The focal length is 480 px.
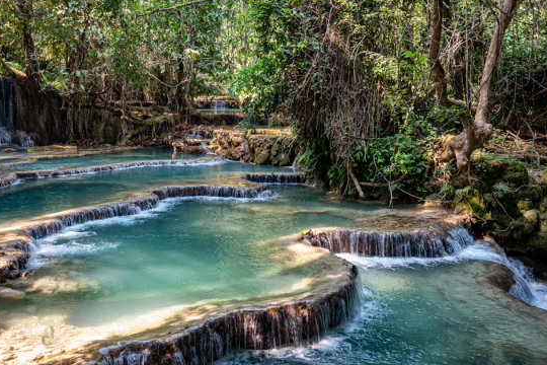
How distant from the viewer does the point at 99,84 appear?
67.1 feet

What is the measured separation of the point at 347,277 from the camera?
20.4 ft

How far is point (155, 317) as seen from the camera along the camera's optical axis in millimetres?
5213

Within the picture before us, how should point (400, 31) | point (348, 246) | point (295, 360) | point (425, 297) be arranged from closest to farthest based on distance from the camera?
point (295, 360)
point (425, 297)
point (348, 246)
point (400, 31)

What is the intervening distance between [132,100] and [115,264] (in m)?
17.0

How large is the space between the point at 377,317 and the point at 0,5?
10310 mm

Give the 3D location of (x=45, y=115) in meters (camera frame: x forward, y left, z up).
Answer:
(20.69, 9.96, 2.94)

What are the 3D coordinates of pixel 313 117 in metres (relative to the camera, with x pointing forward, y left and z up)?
(11.13, -0.93, 1.52)

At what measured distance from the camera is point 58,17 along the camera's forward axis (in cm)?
1068

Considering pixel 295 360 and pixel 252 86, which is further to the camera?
pixel 252 86

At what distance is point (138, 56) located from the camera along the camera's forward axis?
13.4 metres

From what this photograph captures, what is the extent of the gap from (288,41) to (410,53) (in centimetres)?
295

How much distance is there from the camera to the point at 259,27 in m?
10.3

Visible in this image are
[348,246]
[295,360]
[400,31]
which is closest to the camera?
[295,360]

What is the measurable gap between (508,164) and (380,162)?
2596 millimetres

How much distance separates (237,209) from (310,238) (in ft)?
9.07

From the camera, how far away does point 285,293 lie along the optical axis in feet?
19.0

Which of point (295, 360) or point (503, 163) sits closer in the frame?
point (295, 360)

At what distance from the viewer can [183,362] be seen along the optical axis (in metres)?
4.62

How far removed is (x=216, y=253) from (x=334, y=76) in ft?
15.9

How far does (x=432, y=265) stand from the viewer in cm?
768

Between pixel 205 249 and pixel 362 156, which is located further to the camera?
pixel 362 156

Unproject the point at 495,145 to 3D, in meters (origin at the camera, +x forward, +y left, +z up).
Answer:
(9.86, -4.52, 0.76)
